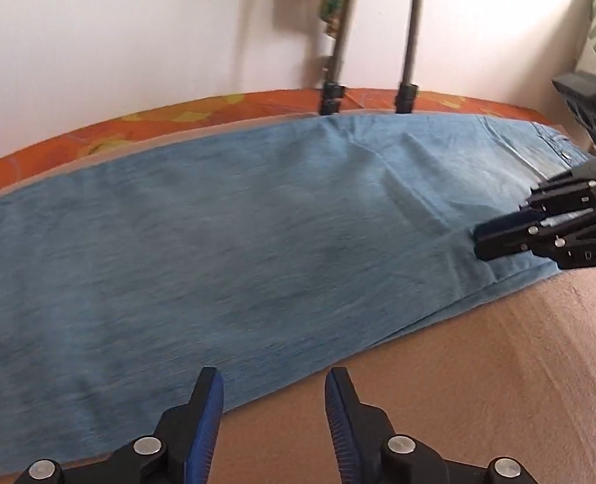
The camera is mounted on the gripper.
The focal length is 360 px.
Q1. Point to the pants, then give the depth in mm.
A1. (x=164, y=258), 220 mm

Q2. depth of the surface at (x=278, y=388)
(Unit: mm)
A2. About 175 mm from the camera.

